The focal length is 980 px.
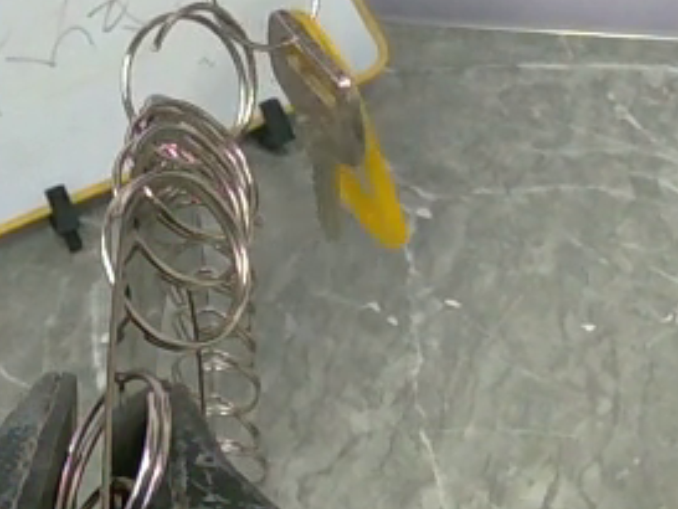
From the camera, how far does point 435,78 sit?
0.678 metres

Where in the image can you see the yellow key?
[348,162]

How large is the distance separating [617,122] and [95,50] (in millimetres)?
325

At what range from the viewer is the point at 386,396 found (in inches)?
19.01

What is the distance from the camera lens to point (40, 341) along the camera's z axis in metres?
0.541

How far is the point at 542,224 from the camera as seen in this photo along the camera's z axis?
0.558 metres

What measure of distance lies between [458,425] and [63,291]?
251 mm

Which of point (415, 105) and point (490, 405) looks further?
point (415, 105)

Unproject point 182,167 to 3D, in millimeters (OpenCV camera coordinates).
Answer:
(-25, -14, 154)

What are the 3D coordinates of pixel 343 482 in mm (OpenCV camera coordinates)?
(1, 104, 447)

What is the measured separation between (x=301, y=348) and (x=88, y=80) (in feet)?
0.791

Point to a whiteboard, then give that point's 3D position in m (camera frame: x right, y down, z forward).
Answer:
(40, 36), at (-0.196, -0.145, 0.624)

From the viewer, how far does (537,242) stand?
0.548 metres

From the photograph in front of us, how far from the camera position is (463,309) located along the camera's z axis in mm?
519

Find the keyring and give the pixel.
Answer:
[314, 65]

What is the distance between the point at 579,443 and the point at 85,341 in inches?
10.40

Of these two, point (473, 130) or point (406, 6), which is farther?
point (406, 6)

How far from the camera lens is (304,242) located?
0.574 meters

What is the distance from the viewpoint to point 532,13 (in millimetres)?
761

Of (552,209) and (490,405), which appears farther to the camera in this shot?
(552,209)
